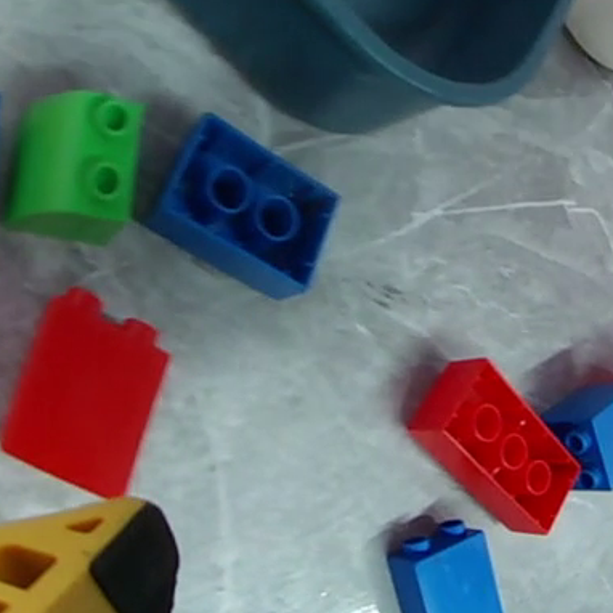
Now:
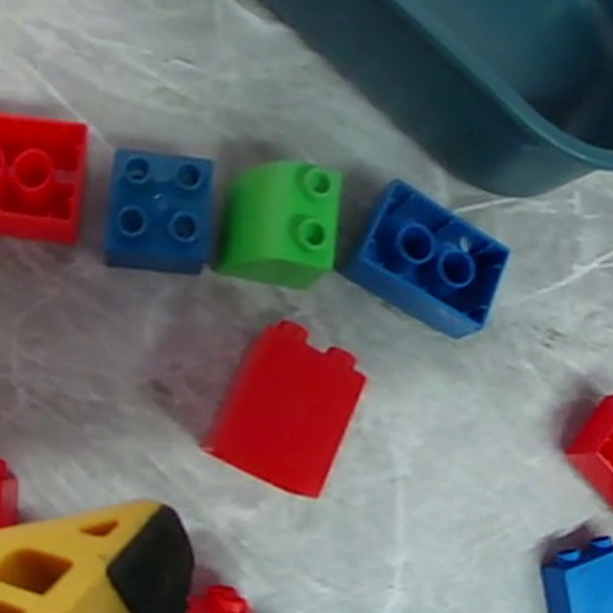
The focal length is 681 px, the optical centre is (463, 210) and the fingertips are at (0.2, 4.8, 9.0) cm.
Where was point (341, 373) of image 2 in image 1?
[140, 348]
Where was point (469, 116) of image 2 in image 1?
[299, 41]
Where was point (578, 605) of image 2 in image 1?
[432, 598]
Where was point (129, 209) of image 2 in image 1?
out of view
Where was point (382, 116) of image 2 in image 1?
[200, 38]
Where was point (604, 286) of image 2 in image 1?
[446, 236]
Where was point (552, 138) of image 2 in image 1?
[394, 68]
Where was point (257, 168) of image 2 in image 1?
[48, 101]
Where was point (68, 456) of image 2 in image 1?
out of view
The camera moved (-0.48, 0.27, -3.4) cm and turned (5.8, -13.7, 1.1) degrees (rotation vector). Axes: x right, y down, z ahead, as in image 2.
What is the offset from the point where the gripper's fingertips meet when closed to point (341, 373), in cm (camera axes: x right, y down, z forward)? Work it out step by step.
Same point in image 1: (140, 348)
Lens distortion: too large to triangulate
Depth ≈ 18.2 cm
Right of the camera ≈ -3.4 cm
Down from the camera ≈ 4.5 cm
Offset = (right, down, depth) − fingertips = (-3.4, 4.5, 18.2) − (0.2, 4.8, 9.0) = (-3.6, -0.3, 9.2) cm
Between the fingers? no
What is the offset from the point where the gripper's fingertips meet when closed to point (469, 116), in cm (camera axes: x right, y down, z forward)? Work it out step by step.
Same point in image 1: (299, 41)
Lens distortion: small
Without the rotation = (299, 41) rotated by (-5.8, 13.7, -1.1) degrees = (464, 118)
Disparity in x = 464 − 469 = -5 px, too small to triangulate
Depth ≈ 21.7 cm
Right of the camera = (x − centre x) × depth ÷ focal length = (469 − 463) × 21.7 ÷ 681 = 0.2 cm
Down from the camera = (y − centre y) × depth ÷ focal length = (116 − 210) × 21.7 ÷ 681 = -3.0 cm
Offset = (right, down, depth) − fingertips = (0.2, -3.0, 21.7) − (0.2, 4.8, 9.0) = (0.0, -7.8, 12.7) cm
Between the fingers? no
